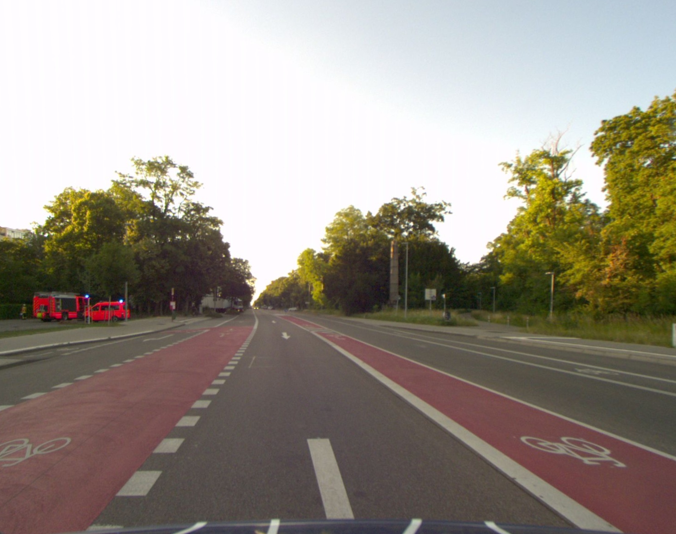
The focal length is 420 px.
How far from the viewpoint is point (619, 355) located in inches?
613

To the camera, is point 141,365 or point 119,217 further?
point 119,217

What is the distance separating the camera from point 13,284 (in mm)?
48480

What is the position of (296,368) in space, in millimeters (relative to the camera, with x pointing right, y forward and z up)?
(-1169, 10822, -2698)

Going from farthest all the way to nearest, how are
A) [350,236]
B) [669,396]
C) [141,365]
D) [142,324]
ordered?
[350,236], [142,324], [141,365], [669,396]

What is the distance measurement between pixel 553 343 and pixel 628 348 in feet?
8.70

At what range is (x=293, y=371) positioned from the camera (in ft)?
34.1

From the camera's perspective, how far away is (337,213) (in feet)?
262

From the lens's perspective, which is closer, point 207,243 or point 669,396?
point 669,396

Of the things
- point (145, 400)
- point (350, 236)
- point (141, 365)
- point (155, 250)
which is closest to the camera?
point (145, 400)

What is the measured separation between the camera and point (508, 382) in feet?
32.4

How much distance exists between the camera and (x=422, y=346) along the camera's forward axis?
18.5 m

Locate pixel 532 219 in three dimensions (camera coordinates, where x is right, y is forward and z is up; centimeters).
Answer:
(2322, 5691, 551)

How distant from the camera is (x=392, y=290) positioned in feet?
217

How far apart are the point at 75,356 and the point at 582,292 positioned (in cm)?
3538

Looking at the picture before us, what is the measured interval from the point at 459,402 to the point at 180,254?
4897 centimetres

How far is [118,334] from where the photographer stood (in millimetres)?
22522

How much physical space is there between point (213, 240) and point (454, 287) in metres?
35.7

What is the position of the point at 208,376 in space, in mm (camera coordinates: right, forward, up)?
(-3138, 9423, -2615)

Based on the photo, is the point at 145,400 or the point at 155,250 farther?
the point at 155,250

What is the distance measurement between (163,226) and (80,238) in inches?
542

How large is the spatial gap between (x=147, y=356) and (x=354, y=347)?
780 cm

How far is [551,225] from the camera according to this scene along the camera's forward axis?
50.7 m
